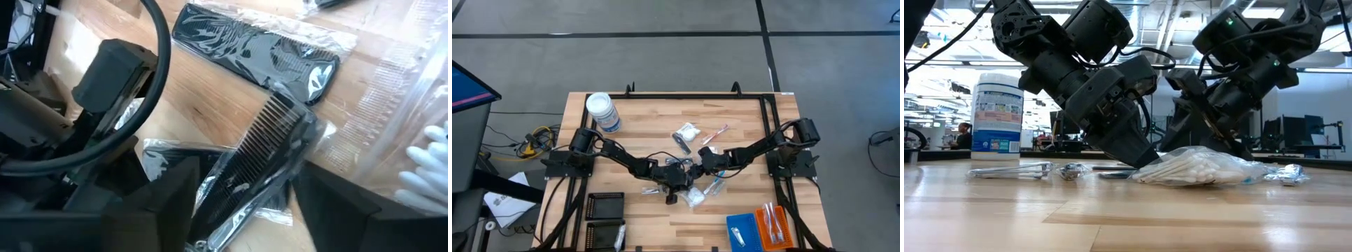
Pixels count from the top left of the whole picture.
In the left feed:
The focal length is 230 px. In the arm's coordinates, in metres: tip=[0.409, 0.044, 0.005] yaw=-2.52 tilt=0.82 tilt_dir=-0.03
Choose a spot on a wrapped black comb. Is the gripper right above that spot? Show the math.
Wrapped black comb: at (269, 157)
Where the gripper would land: (259, 164)
Offset right in the image ≈ 0.007 m
Offset up in the image ≈ 0.004 m
Image right, in the arm's axes = (cos(yaw), sin(yaw)) = (cos(-2.52), sin(-2.52)) = (-0.813, -0.582)
Image up, in the arm's axes = (-sin(yaw), cos(yaw)) = (0.582, -0.813)
Move = offset right × image right + offset up × image up = 0.007 × (-0.813, -0.582) + 0.004 × (0.582, -0.813) = (-0.003, -0.007) m
Target = tip + move = (0.409, 0.044) + (-0.003, -0.007) = (0.406, 0.037) m
Length of the move = √((-0.003)² + (-0.007)²) = 0.008 m
Lined up (within 0.02 m)? 0.008 < 0.02, so yes
